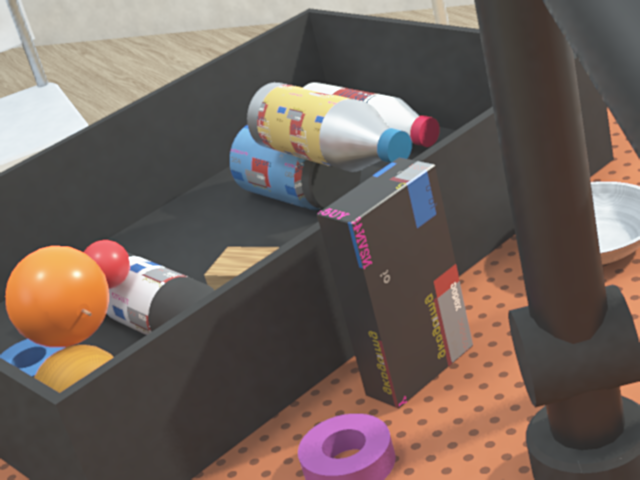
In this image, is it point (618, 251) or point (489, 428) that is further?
point (618, 251)

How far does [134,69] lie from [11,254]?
3246mm

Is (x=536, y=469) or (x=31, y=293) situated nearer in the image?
(x=536, y=469)

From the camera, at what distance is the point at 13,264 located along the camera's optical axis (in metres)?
1.203

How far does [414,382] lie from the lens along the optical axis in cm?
91.6

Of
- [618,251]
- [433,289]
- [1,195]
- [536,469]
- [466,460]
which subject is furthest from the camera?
[1,195]

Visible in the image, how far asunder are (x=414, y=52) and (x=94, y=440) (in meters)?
0.621

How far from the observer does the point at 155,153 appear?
1288 mm

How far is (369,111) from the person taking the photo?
1080 millimetres

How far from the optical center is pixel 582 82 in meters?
1.108

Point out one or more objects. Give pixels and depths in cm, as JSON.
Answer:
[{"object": "box", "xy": [397, 280], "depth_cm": 87.9}, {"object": "bottle", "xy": [323, 128], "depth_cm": 108.2}]

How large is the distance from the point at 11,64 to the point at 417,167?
4136 millimetres

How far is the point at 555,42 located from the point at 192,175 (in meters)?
0.738

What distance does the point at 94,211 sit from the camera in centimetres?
125.3

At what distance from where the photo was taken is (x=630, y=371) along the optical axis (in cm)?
73.7

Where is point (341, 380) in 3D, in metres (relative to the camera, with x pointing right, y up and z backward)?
(0.017, -0.110, -0.960)

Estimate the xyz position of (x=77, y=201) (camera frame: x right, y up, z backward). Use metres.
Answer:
(-0.245, 0.039, -1.237)

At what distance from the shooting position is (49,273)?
923mm
